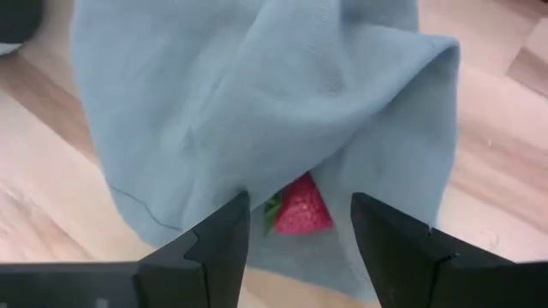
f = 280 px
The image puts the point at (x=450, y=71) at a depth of 0.105m.
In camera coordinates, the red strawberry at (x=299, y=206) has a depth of 0.125m.
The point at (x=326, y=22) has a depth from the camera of 0.100m.
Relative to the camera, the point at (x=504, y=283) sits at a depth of 0.043m.
